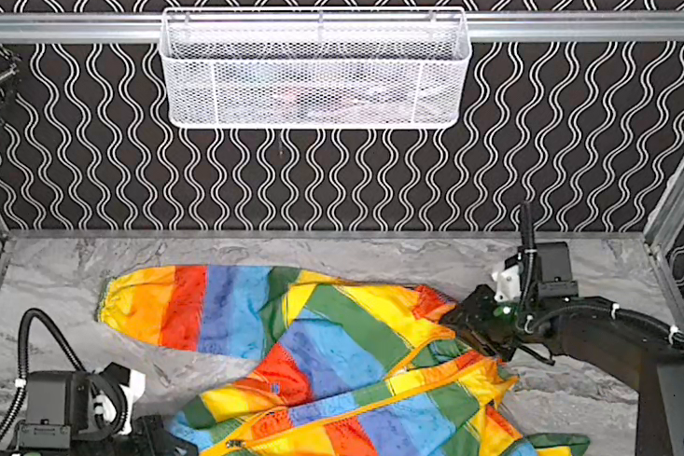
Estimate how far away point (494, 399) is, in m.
0.975
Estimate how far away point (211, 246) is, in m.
1.208
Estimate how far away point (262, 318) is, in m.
1.095
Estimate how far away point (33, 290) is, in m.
1.143
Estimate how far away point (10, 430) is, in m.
0.675
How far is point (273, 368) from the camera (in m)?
1.018
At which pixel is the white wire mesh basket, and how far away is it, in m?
(396, 79), 0.964 m
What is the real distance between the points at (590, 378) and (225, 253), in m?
0.617
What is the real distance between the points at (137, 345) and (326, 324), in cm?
29.4
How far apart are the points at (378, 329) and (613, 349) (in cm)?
41.4
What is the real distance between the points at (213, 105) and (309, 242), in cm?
37.1
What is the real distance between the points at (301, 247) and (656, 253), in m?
0.642
